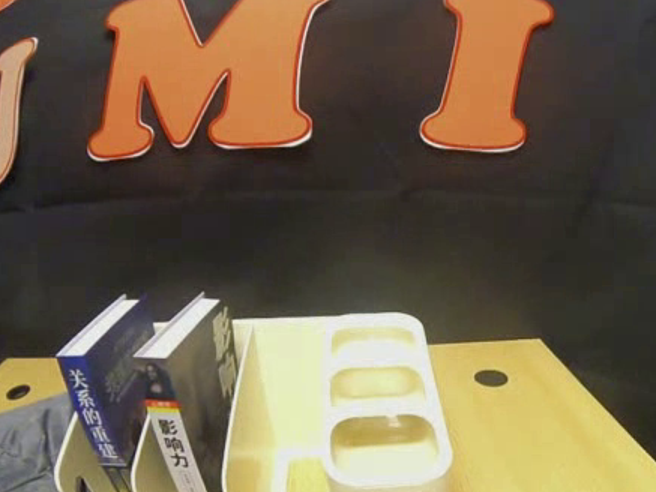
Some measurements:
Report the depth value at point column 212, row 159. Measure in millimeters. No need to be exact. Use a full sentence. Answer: The distance from the camera to point column 212, row 159 is 740 millimeters.
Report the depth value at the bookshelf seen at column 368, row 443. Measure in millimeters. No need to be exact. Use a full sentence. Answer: The distance from the camera to the bookshelf seen at column 368, row 443 is 385 millimeters.
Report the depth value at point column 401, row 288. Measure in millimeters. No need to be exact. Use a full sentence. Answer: The distance from the camera to point column 401, row 288 is 808 millimeters.
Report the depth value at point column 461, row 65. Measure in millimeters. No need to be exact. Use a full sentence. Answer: The distance from the camera to point column 461, row 65 is 683 millimeters.
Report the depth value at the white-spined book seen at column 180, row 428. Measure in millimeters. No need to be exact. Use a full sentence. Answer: The distance from the camera to the white-spined book seen at column 180, row 428 is 373 millimeters.
